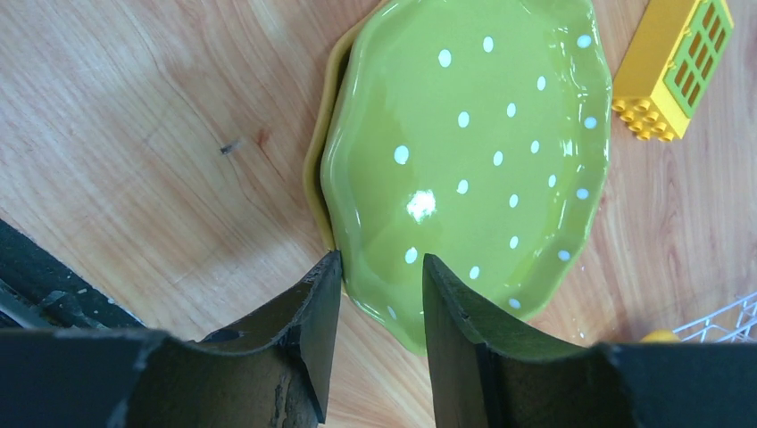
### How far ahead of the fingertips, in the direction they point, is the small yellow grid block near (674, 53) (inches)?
About 6.6 inches

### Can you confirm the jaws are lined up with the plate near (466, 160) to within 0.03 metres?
No

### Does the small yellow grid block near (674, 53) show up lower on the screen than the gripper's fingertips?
No

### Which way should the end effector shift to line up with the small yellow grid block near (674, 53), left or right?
Right

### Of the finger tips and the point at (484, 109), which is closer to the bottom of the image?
The finger tips

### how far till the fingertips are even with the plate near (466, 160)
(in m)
About 0.063 metres

